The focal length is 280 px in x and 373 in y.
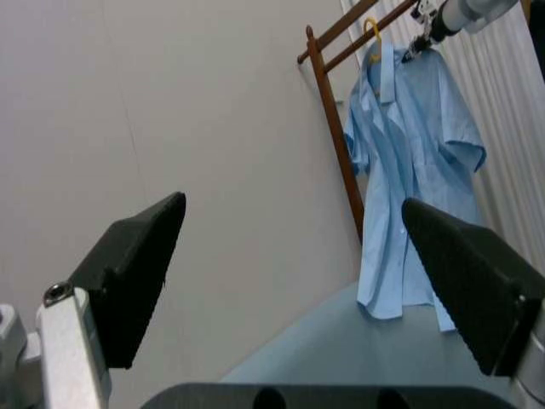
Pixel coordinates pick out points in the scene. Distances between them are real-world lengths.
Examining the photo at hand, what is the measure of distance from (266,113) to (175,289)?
546mm

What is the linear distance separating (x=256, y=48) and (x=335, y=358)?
2.743 ft

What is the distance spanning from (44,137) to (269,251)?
0.604 metres

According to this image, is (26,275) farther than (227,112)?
No

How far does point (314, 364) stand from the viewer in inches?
31.58

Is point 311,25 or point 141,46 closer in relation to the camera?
point 141,46

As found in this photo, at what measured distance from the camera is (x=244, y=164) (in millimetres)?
888

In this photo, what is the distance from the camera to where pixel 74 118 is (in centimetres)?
64.7

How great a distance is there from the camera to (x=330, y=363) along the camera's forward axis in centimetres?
83.3

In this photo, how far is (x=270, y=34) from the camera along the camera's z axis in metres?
1.059

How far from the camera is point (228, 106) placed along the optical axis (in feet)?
2.943

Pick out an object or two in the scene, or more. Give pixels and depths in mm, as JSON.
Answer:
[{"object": "bare wall", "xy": [214, 128], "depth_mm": 853}]

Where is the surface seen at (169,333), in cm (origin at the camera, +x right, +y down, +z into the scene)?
(-23.9, 22.6, 64.9)

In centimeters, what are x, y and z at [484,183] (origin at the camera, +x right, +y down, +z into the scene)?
(95.9, -7.4, 122.1)

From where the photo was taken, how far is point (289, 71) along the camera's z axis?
1085 mm

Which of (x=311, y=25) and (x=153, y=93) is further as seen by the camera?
(x=311, y=25)

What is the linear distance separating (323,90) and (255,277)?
633 millimetres

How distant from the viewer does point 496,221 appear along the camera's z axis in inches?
44.30
